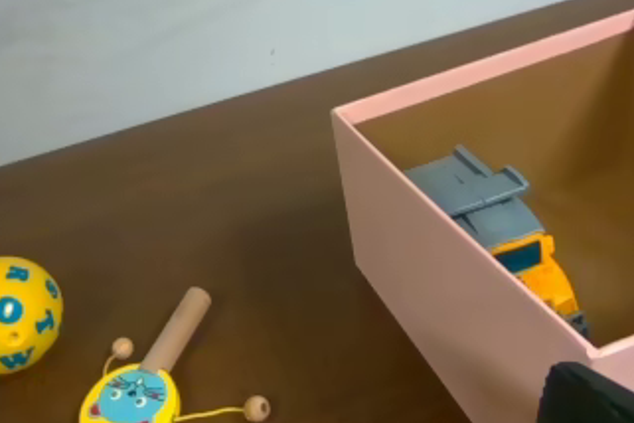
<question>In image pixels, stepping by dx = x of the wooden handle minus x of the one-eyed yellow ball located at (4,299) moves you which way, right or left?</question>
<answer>right</answer>
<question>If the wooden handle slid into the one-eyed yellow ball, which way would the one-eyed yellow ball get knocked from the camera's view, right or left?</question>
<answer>left</answer>
